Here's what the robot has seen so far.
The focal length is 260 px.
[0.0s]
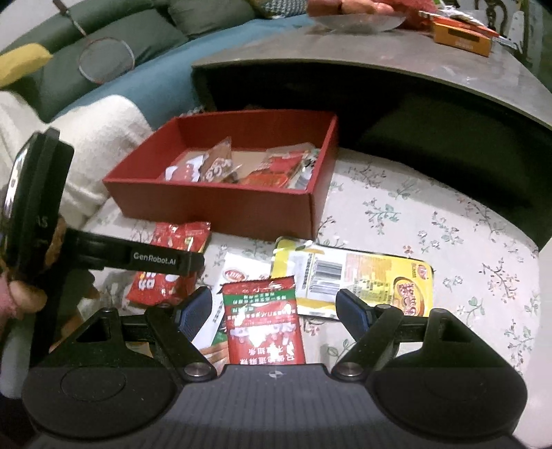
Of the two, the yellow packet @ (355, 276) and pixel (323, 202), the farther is pixel (323, 202).
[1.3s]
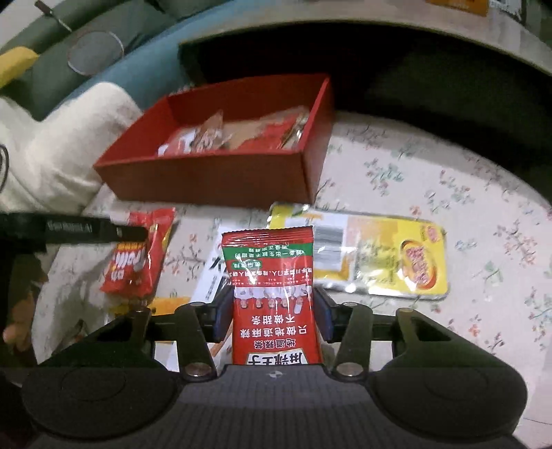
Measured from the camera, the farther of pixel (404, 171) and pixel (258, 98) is pixel (258, 98).
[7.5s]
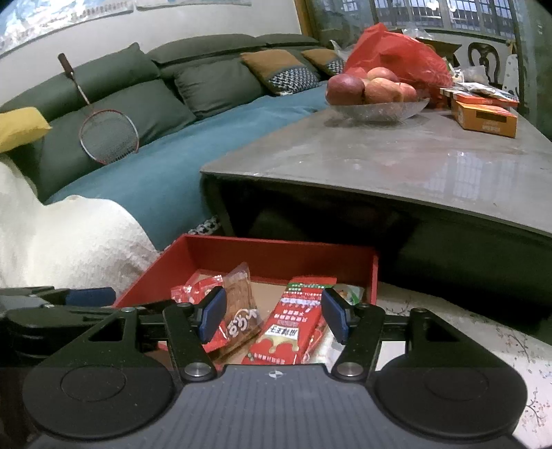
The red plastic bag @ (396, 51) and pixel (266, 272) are 60.7 cm apart.
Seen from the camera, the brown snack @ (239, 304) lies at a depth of 28.9 cm.
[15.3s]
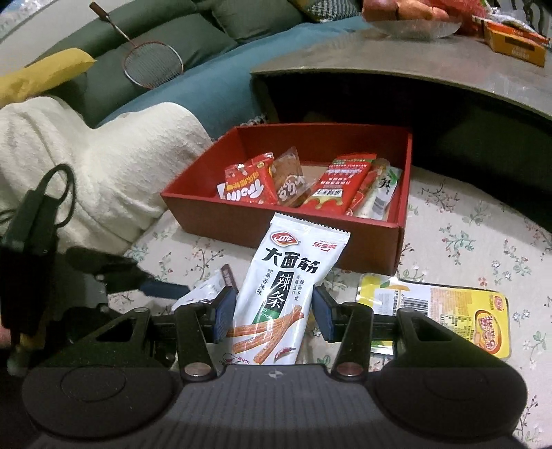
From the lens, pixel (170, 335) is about 8.6 cm away.
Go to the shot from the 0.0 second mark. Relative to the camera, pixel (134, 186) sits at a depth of 27.2 cm.
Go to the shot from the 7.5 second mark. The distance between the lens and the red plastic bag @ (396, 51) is 47.1 cm.
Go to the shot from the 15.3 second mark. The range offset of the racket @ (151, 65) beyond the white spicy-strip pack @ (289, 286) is 52.5 cm.
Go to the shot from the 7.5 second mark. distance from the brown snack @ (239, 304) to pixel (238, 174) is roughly 16.7 cm
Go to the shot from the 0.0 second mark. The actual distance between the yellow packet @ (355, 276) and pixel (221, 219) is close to 14.5 cm.
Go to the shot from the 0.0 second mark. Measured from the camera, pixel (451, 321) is 7.2 cm away.
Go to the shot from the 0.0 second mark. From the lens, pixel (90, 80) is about 57.0 cm away.
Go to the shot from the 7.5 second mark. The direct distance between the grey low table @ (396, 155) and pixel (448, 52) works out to 173.2 cm.
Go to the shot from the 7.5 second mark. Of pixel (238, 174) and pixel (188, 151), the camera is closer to pixel (238, 174).
